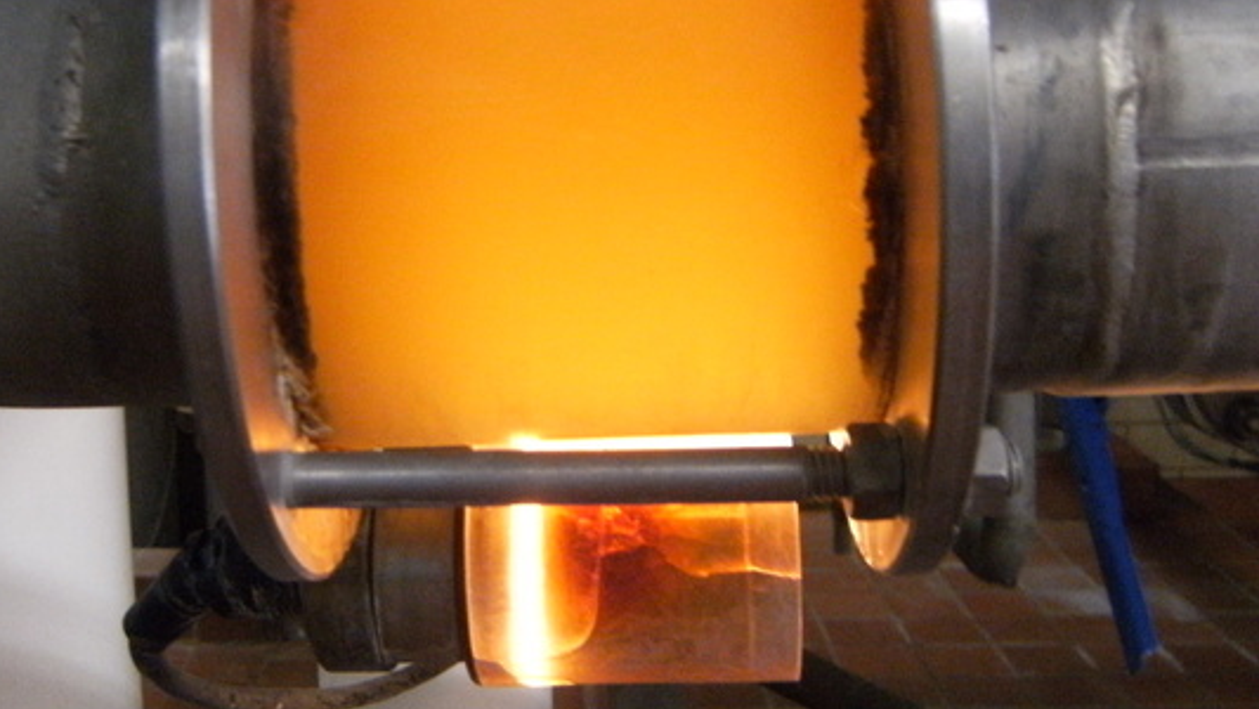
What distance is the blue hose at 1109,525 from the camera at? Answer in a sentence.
Along the camera's viewing axis, the blue hose at 1109,525 is 43.3 in out.
